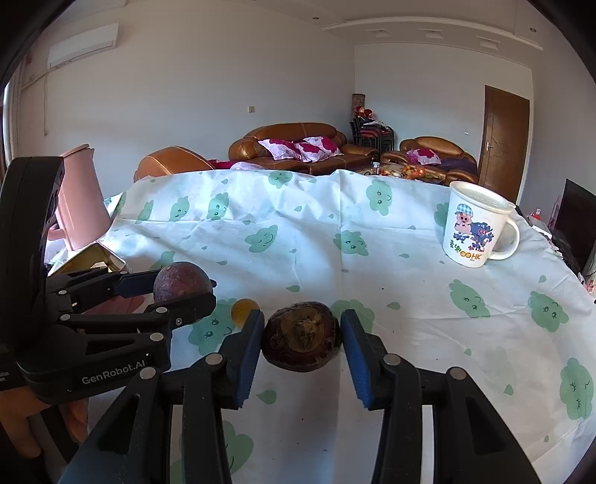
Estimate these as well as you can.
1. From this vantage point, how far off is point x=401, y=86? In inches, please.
Roughly 118.1 in from the viewpoint.
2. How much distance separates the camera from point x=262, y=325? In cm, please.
That's 11.2 cm.
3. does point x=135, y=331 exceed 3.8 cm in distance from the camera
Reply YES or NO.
YES
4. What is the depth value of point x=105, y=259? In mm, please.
I'd estimate 260 mm.
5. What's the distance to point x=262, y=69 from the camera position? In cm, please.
223.8 cm, roughly.
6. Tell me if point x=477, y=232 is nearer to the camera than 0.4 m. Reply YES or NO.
YES
